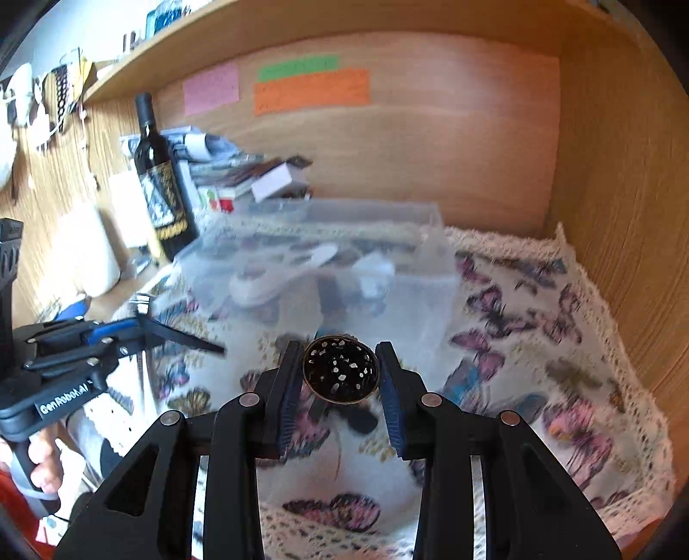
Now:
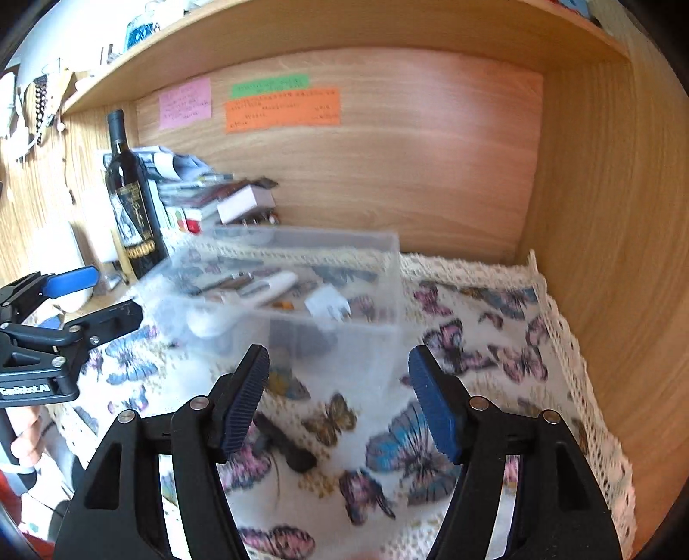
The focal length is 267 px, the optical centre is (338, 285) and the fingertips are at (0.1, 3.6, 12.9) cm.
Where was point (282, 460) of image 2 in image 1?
[341, 423]
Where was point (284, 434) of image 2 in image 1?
[342, 396]
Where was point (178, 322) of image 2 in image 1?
[218, 294]
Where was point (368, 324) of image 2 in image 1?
[425, 278]
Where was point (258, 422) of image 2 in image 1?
[313, 386]
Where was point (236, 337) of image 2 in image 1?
[281, 305]
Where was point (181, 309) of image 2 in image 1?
[219, 281]
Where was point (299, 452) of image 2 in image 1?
[359, 413]
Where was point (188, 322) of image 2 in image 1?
[229, 293]
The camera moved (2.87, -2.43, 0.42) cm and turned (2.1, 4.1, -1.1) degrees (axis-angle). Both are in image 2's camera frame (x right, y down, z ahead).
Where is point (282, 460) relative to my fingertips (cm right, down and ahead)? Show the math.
Match in image 1: (341, 423)
Lens distortion: too large to triangulate
Depth ~ 15.9 cm
Right of the camera ~ -4.0 cm
Down from the camera ~ 12.6 cm
Offset = (right, down, depth) - fingertips = (-4.0, 12.6, 15.9) - (0.1, 3.6, 12.9) = (-4.1, 9.0, 3.0) cm
Between the fingers? no
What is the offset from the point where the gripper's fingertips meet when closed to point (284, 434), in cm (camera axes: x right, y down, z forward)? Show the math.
Match in image 1: (342, 396)
Lens distortion: too large to triangulate
Depth ~ 17.8 cm
Right of the camera ~ -4.1 cm
Down from the camera ~ 11.3 cm
Offset = (right, down, depth) - fingertips = (-4.1, 11.3, 17.8) - (0.1, 3.6, 12.9) = (-4.2, 7.7, 4.9) cm
Between the fingers? no
